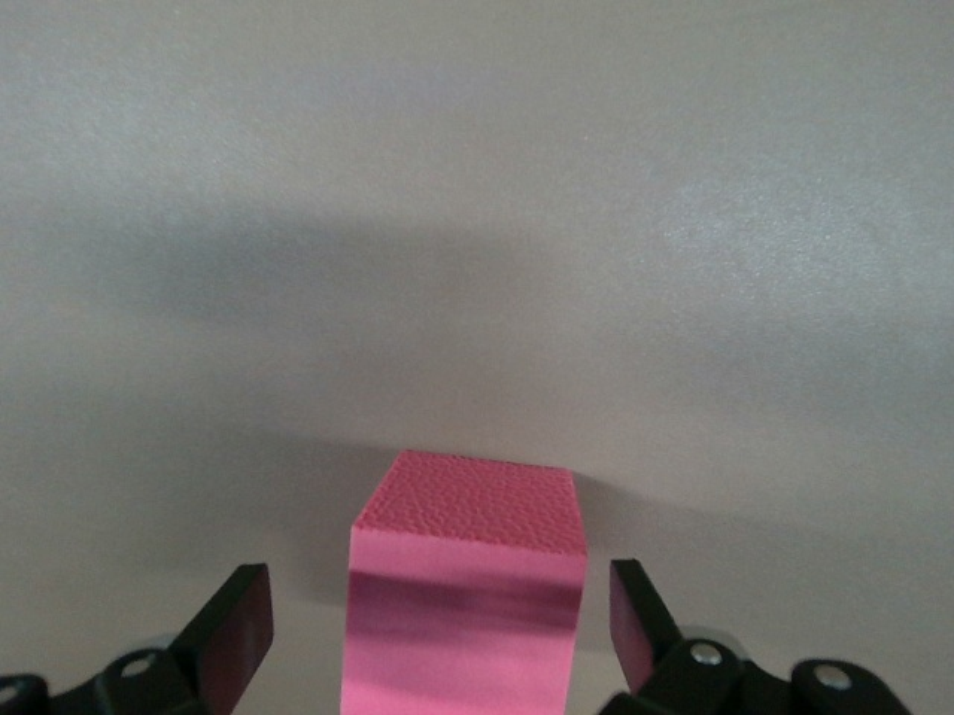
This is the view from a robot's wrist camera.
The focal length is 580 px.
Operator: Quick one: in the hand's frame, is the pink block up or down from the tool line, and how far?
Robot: 0.4 in up
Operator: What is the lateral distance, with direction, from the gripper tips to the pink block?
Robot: 0.3 in right
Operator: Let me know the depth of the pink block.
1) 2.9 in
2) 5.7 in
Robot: 2
